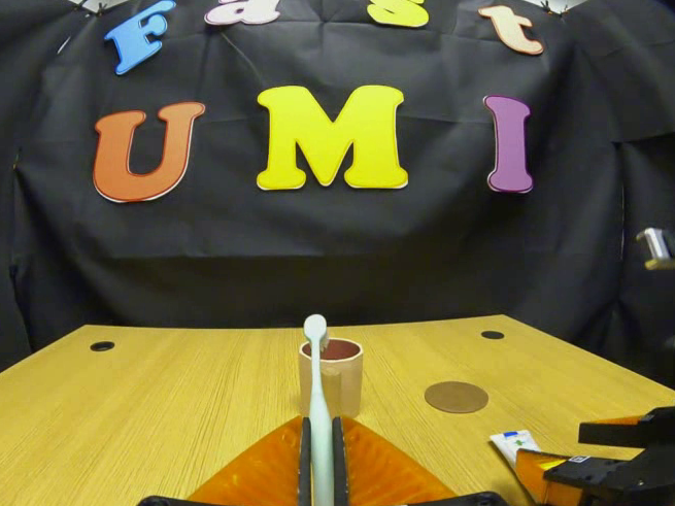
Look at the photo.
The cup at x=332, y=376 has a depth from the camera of 32 centimeters.
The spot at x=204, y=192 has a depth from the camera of 69 centimeters.
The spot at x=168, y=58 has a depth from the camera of 66 centimeters.
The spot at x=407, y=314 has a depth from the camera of 76 centimeters.
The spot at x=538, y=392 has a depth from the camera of 37 centimeters.
